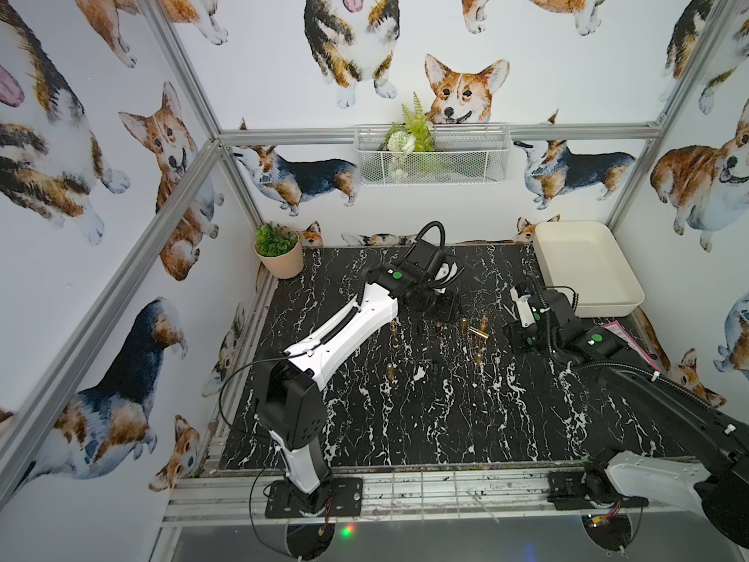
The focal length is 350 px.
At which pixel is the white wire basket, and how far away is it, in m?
(397, 153), 0.859 m
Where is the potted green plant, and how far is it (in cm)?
(279, 247), 105.1 cm
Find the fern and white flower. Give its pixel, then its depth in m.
(409, 140), 0.829 m
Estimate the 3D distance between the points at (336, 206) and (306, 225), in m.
0.141
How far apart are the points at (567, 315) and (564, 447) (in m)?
0.406
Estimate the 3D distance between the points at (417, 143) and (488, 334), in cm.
54.9
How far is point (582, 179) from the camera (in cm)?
109.3
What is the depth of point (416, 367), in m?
0.951
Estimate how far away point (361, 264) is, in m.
1.190
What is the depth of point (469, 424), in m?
0.854
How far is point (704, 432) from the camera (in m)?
0.438
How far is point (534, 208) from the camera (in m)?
1.163
